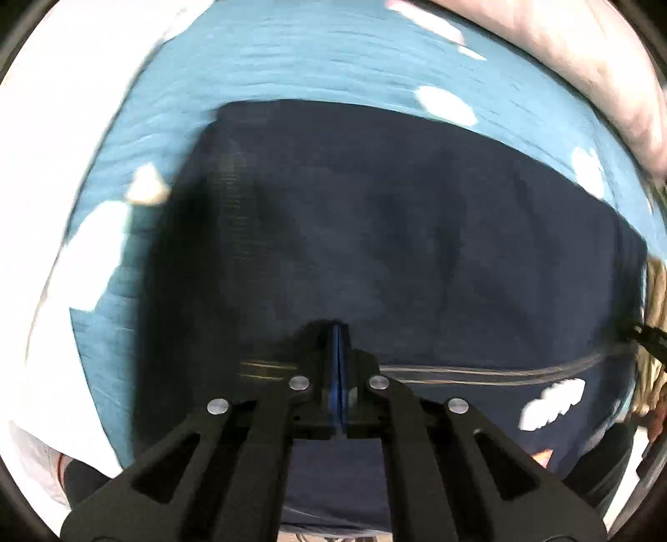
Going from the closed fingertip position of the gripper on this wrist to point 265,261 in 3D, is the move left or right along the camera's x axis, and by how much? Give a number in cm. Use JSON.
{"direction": "left", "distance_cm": 3.6}

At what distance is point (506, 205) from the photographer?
0.152 metres

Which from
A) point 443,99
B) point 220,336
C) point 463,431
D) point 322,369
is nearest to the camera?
point 463,431

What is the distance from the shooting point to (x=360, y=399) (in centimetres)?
7.4

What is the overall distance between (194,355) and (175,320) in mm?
22

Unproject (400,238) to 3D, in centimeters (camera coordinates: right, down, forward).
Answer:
(3.7, -1.7, 13.9)

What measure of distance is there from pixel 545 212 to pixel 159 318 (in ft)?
0.952

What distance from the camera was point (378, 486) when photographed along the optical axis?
0.361 feet

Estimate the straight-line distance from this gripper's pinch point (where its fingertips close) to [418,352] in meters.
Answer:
0.049

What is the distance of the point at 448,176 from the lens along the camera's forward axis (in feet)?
0.485

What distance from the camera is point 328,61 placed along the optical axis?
16.7 centimetres

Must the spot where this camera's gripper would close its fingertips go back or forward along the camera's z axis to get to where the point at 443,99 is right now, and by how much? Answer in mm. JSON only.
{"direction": "forward", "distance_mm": 44}

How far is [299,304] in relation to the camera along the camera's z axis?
12.9 cm

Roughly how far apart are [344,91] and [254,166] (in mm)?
96

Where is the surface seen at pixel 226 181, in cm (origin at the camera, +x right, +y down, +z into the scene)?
(-6.4, -5.2, 13.8)

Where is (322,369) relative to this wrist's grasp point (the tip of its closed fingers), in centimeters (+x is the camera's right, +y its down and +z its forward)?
(-0.4, 0.2, -4.3)

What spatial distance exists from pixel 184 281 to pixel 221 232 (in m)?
0.036

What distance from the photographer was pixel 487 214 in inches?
5.81

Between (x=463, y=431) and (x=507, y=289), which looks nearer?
(x=463, y=431)

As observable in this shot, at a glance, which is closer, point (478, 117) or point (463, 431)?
point (463, 431)

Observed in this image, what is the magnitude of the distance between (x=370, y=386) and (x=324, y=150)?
0.426 ft

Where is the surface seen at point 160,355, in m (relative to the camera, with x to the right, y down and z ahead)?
(-0.102, 0.051, 0.118)

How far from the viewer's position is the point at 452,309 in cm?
13.8

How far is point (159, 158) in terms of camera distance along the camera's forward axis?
0.138m

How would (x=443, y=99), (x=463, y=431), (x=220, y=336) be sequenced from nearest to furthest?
(x=463, y=431)
(x=220, y=336)
(x=443, y=99)

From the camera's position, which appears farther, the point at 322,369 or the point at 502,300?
the point at 502,300

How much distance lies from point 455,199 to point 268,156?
120 mm
